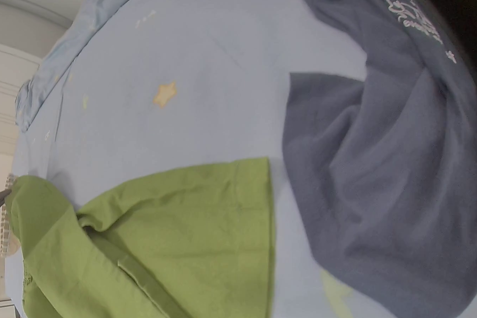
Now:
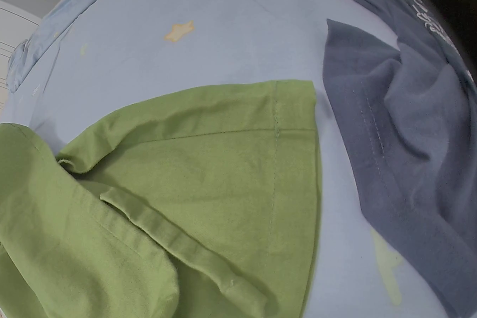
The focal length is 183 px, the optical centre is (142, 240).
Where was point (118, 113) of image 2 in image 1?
[124, 186]
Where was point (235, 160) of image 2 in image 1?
[210, 227]
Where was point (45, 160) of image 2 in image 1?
[68, 217]
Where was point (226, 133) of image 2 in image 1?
[203, 206]
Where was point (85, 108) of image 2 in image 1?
[96, 167]
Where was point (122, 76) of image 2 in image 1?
[123, 139]
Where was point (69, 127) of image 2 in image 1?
[85, 182]
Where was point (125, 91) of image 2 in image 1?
[127, 156]
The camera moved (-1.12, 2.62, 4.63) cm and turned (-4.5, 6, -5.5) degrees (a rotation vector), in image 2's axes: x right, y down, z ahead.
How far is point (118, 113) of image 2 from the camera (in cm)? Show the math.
Match in image 1: (124, 186)
Lens distortion: too large to triangulate
Depth ≈ 11.7 cm
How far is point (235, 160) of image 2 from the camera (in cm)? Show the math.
Match in image 1: (210, 227)
Lens distortion: too large to triangulate
Depth ≈ 8.4 cm
